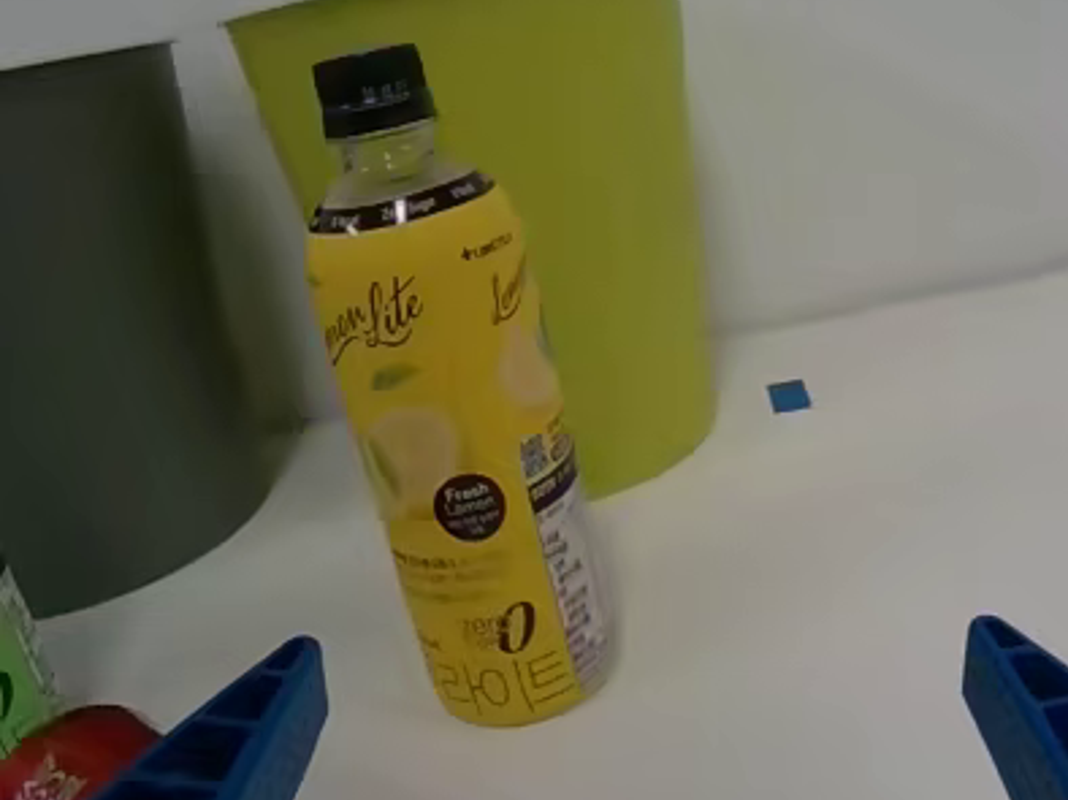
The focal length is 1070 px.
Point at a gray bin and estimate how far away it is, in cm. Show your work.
Pixel: (112, 348)
Edge pixels: (150, 44), (150, 581)
Apparent span = 581 − 44 = 537 px
Physical span ≈ 23.8 cm
Distance = focal length × physical span ÷ apparent span = 1070 × 23.8 ÷ 537 = 47.4 cm
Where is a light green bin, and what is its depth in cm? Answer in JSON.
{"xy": [584, 188], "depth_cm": 42.5}
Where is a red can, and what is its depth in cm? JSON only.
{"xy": [77, 766], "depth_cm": 26.9}
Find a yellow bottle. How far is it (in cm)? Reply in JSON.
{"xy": [462, 429], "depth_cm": 29.7}
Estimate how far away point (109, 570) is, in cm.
47.0
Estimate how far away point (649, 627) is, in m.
0.37
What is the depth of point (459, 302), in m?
0.29
